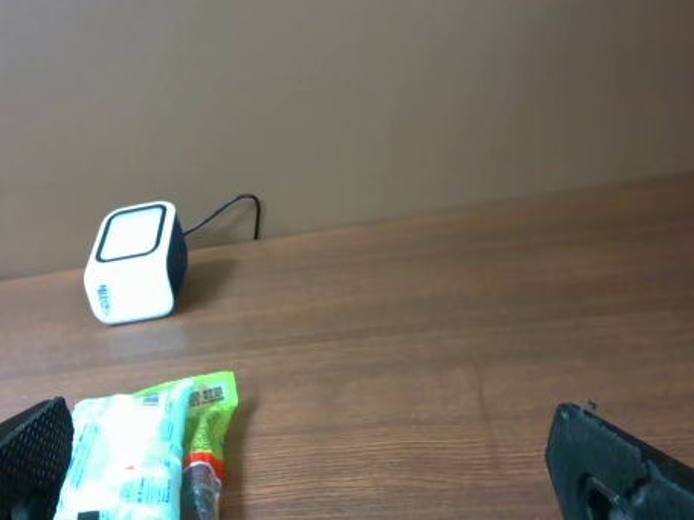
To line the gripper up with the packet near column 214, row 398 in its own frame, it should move 7 cm left and 17 cm down.
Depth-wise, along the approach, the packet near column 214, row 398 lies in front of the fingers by 20 cm.
